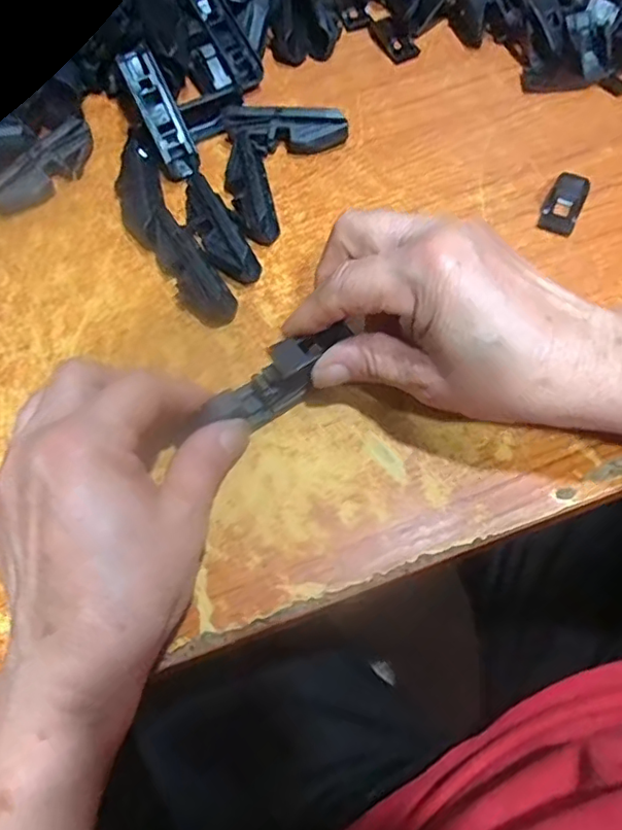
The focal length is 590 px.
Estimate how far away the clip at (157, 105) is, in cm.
34.4
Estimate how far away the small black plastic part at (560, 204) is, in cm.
32.7
